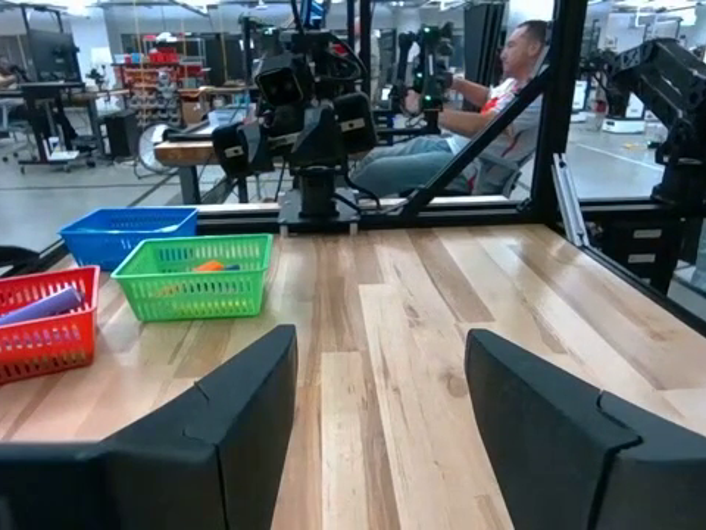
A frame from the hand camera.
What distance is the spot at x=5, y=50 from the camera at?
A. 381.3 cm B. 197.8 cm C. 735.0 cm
A
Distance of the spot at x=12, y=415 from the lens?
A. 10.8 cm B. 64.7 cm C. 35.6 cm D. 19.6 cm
C
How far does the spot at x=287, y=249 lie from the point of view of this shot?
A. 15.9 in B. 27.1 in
B
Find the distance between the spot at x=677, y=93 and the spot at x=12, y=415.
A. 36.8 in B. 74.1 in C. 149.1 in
A
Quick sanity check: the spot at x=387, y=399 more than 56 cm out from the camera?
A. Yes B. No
B
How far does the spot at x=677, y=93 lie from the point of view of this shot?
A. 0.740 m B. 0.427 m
A
